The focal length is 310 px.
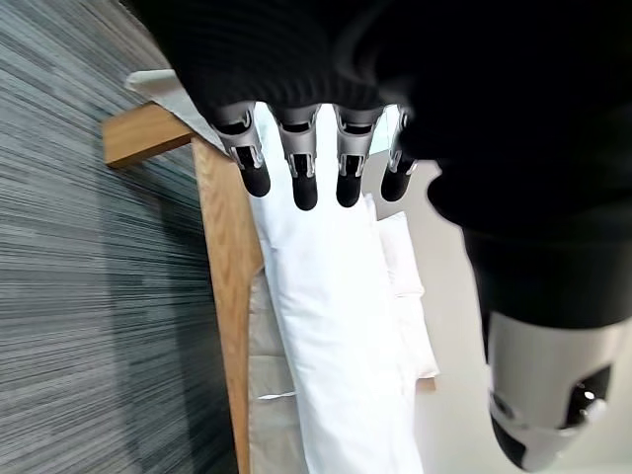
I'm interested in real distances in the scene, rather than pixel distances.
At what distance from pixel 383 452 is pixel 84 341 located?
56.6cm

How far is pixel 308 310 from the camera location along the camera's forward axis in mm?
500

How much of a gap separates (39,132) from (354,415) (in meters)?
0.761

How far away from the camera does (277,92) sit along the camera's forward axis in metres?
0.074

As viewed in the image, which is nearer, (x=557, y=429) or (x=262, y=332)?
(x=557, y=429)

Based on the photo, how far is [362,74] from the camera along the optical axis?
0.062 meters

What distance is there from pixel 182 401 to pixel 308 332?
488 mm

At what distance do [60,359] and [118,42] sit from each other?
2.652 feet

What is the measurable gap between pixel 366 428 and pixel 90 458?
1.608 ft

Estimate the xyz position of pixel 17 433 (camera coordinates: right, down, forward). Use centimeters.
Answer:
(-45.5, 26.7, 45.2)

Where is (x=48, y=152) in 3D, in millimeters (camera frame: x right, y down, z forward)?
(-525, -196, 593)

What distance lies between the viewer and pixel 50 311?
536 mm

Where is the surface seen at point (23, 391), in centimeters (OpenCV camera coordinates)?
(-46.3, 21.2, 47.3)

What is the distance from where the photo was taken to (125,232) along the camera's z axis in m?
0.716

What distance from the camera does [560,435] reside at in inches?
3.25

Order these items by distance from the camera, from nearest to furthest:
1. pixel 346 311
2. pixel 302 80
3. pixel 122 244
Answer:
pixel 302 80 < pixel 346 311 < pixel 122 244

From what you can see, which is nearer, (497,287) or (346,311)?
(497,287)

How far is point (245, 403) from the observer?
1.859 feet

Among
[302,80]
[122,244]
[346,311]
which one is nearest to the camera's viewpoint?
[302,80]

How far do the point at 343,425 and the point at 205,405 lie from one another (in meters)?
0.534

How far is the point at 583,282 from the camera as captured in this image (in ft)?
0.193

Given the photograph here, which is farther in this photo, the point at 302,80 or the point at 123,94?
the point at 123,94

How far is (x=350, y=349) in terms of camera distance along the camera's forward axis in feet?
1.602
